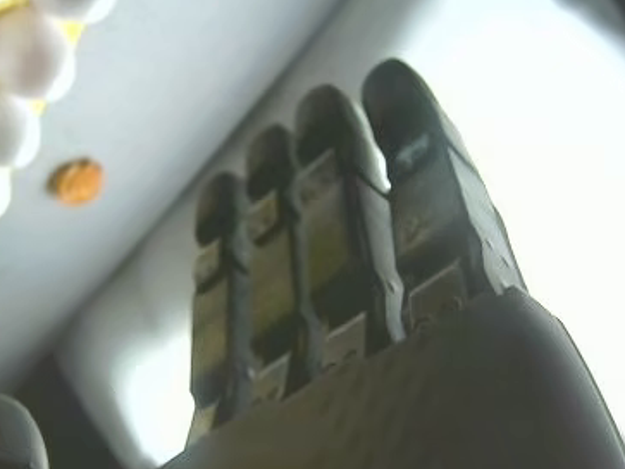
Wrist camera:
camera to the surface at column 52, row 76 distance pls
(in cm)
Looks like 23.4 centimetres.

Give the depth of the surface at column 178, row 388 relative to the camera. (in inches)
Roughly 25.9 inches from the viewpoint.

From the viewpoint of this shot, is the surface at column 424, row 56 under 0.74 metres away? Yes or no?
Yes

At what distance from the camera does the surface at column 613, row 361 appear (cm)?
Close to 42.5 centimetres.

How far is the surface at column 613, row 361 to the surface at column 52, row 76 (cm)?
It's about 41.2 centimetres.

